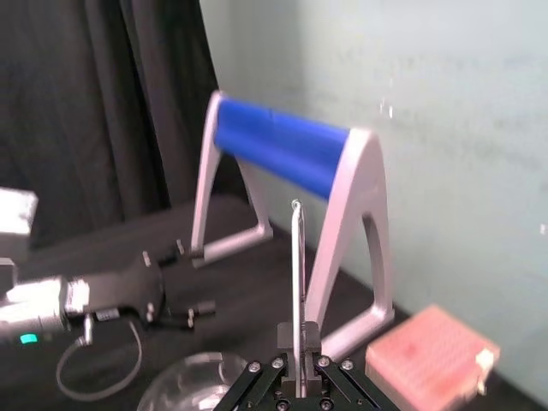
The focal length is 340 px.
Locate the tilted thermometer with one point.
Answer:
[297,292]

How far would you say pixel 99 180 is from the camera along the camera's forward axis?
1.053 meters

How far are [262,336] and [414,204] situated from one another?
46.3cm

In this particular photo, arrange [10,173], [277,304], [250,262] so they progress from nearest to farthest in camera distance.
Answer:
[277,304] < [250,262] < [10,173]

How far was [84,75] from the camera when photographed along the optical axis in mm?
942

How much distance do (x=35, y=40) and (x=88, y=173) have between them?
0.379m

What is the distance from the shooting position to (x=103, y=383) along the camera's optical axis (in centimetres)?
38.9

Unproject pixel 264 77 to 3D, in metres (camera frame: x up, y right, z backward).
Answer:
(0.416, -0.041, -1.049)

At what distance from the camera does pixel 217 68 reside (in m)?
1.277

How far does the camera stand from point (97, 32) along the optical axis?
0.844 meters

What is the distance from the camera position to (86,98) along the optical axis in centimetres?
96.2

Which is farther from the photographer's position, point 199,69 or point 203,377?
point 199,69

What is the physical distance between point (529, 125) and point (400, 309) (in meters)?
0.345

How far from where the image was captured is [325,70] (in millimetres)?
825

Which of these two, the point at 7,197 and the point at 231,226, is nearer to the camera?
the point at 7,197

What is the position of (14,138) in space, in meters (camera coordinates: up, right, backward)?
(0.217, -0.783, -0.997)

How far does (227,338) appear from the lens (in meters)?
0.443

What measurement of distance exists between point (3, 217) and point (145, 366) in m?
0.255
